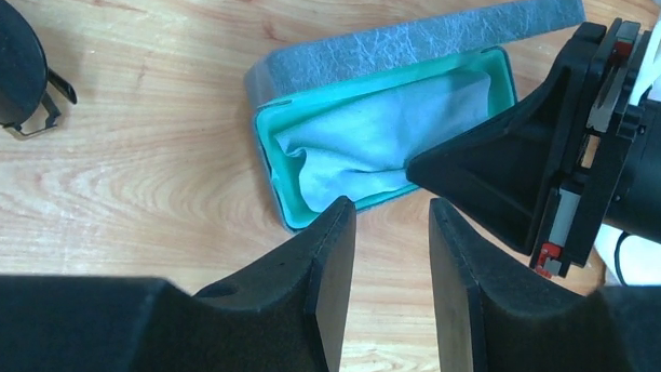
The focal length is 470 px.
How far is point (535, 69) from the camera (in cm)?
32.3
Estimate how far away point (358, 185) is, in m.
0.255
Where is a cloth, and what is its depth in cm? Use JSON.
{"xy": [358, 142], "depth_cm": 25.4}
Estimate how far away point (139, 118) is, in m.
0.215
